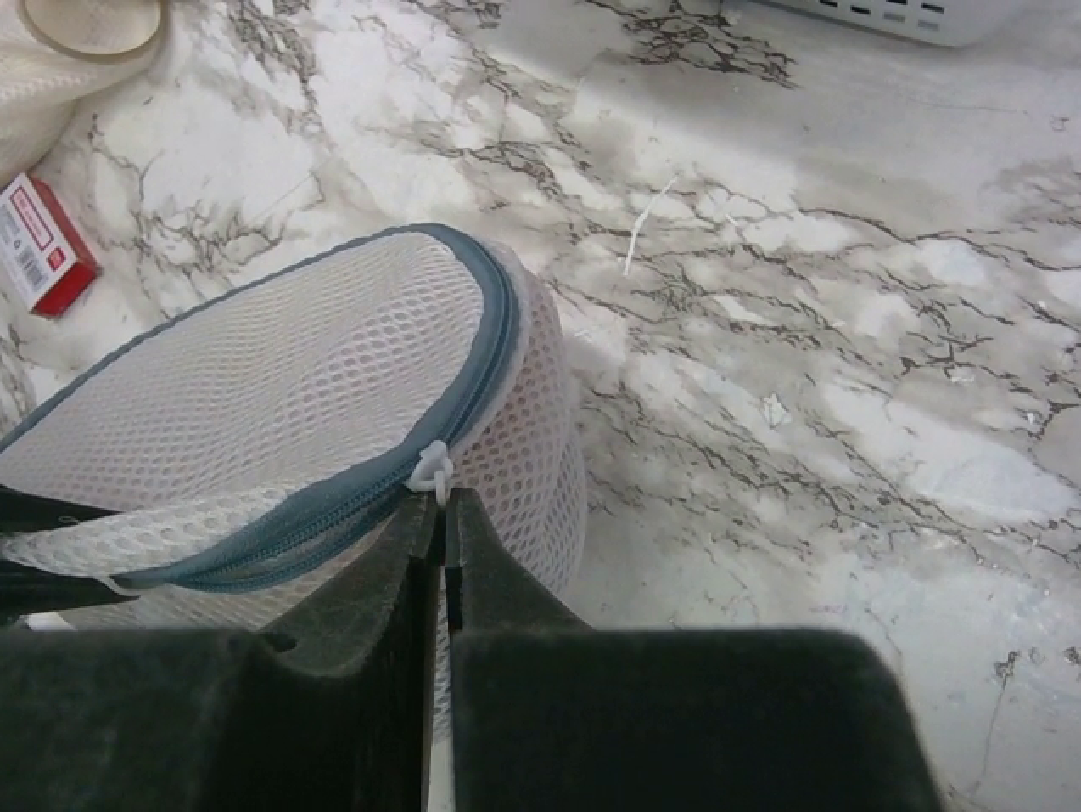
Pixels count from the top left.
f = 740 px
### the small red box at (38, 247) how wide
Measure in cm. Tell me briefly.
4.1 centimeters or so.

